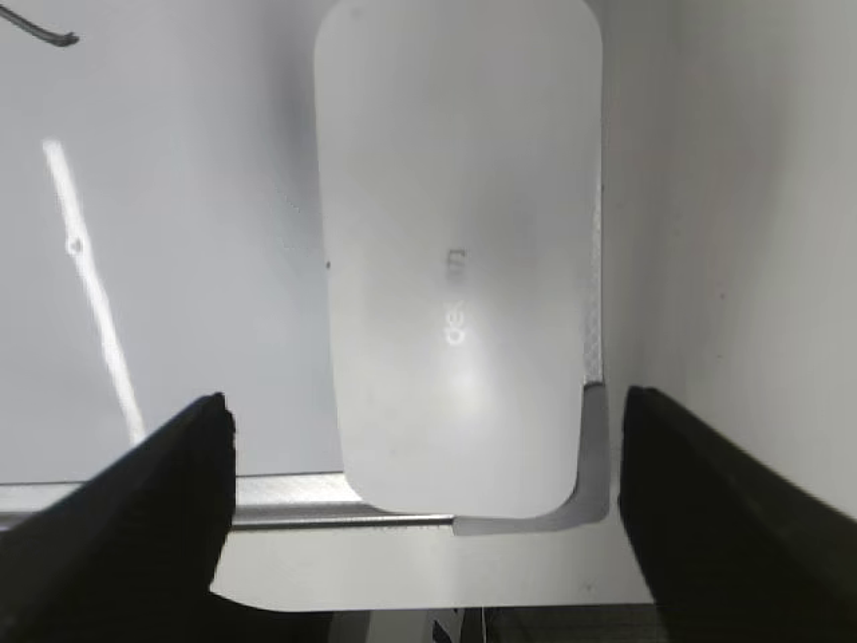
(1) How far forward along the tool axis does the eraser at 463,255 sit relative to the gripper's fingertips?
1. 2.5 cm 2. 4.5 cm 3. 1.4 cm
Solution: 2
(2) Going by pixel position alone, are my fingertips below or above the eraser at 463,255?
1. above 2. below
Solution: 2
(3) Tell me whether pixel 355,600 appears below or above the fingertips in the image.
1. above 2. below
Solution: 2
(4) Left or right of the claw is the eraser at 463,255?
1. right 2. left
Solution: 1
